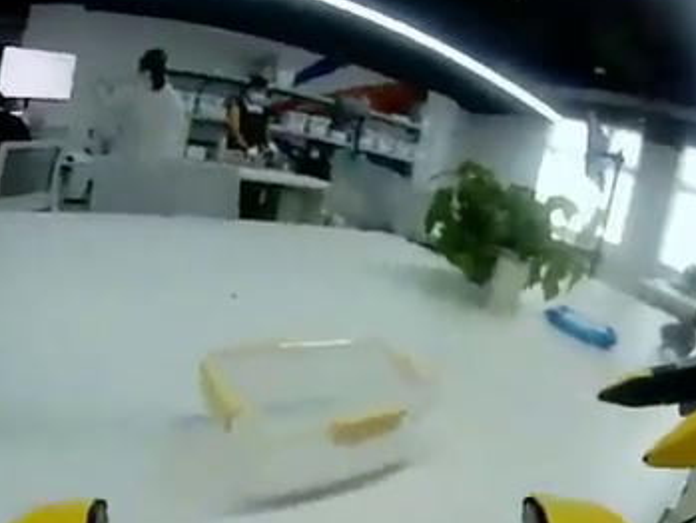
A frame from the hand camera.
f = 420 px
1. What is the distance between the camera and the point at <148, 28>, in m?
About 3.97 metres
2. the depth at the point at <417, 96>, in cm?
About 589 centimetres
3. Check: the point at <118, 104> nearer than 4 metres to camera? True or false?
True
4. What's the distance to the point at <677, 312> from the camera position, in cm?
About 276 centimetres
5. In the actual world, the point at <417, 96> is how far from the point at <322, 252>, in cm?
About 554 centimetres
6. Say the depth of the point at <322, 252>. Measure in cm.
About 104 centimetres
